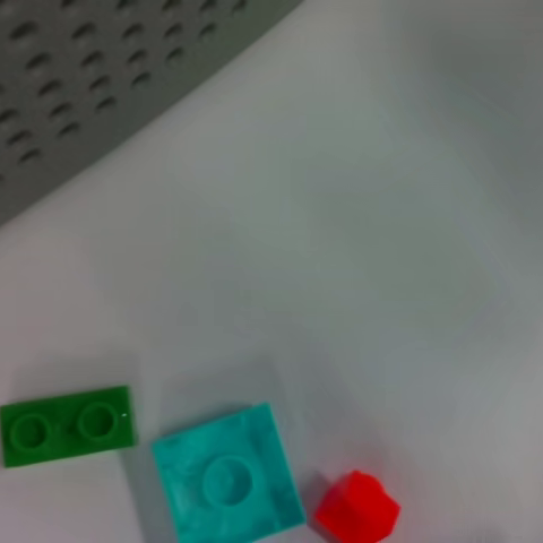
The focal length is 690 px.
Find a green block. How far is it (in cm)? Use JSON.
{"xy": [67, 425], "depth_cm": 17.3}
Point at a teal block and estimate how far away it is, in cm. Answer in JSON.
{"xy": [229, 476], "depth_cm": 17.7}
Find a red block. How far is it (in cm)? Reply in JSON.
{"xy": [358, 507], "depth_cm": 17.5}
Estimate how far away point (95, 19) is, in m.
0.13
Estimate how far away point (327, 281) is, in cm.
19.6
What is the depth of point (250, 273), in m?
0.19
